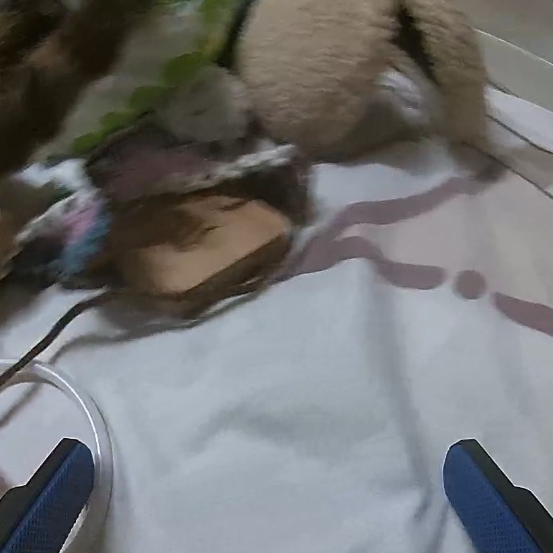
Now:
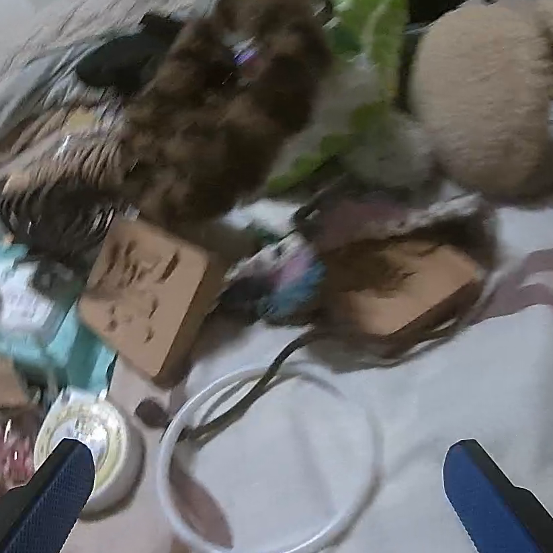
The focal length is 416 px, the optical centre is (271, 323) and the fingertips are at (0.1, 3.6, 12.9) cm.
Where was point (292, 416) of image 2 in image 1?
[84, 386]
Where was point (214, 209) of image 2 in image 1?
[7, 162]
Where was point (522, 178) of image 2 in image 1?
[345, 132]
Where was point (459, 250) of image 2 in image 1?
[269, 205]
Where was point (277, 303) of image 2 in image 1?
[66, 262]
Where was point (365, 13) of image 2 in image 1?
out of view
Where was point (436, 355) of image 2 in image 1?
[239, 313]
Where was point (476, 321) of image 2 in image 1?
[285, 278]
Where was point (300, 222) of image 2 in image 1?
[90, 170]
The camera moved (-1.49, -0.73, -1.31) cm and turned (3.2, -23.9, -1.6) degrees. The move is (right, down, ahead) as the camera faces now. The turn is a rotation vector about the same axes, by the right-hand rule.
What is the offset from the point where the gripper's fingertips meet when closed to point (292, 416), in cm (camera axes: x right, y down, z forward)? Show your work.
Match in image 1: (84, 386)
Lens distortion: too large to triangulate
Depth by eye ≈ 15.9 cm
Right of the camera = (x - centre x) * depth / focal length = (292 - 271) * 15.9 / 416 = 0.8 cm
Down from the camera = (y - centre y) * depth / focal length = (416 - 323) * 15.9 / 416 = 3.6 cm
From the fingertips = (right, down, depth) - fingertips = (0.8, 3.6, 15.9) - (0.1, 3.6, 12.9) = (0.7, 0.0, 3.0) cm
Between the fingers? no
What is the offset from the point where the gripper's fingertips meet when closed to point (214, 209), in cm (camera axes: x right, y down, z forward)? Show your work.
Match in image 1: (7, 162)
Lens distortion: too large to triangulate
Depth by eye ≈ 18.6 cm
Right of the camera ≈ -2.6 cm
Down from the camera ≈ -5.3 cm
From the fingertips = (right, down, depth) - fingertips = (-2.6, -5.3, 18.6) - (0.1, 3.6, 12.9) = (-2.7, -8.9, 5.7) cm
Between the fingers? no
